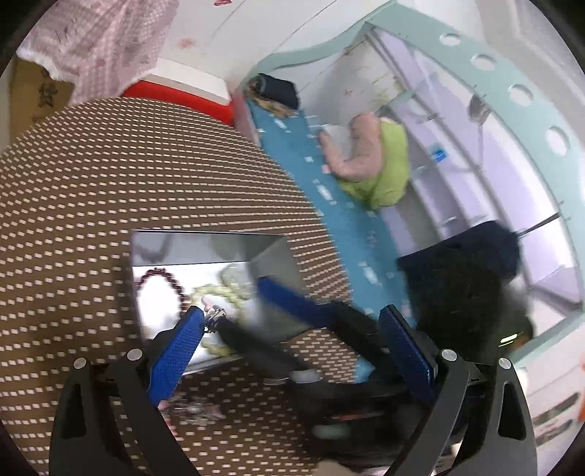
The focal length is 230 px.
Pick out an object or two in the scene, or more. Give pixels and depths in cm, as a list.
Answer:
- blue sheet (329, 190): 127.0 cm

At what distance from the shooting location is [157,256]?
166 mm

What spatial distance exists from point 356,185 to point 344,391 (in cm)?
147.7

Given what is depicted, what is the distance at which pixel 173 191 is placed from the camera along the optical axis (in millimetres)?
232

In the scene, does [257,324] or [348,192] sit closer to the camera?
[257,324]

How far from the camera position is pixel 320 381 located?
0.275ft

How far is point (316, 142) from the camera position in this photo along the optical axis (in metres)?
1.514

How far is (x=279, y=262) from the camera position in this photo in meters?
0.226

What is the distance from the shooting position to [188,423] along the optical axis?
13.2 centimetres

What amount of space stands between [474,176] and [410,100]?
931mm

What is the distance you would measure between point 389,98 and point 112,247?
2.254m

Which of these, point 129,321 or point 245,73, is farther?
point 245,73

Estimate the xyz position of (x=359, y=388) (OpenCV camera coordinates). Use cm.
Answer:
(3.1, 6.6, 8.8)

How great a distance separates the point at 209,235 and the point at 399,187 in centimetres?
156.5

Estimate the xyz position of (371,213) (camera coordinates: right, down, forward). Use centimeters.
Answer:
(58.1, -24.1, 160.8)

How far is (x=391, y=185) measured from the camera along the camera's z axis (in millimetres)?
1399

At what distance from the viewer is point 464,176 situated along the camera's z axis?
1291 millimetres

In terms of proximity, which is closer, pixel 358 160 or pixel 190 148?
pixel 190 148
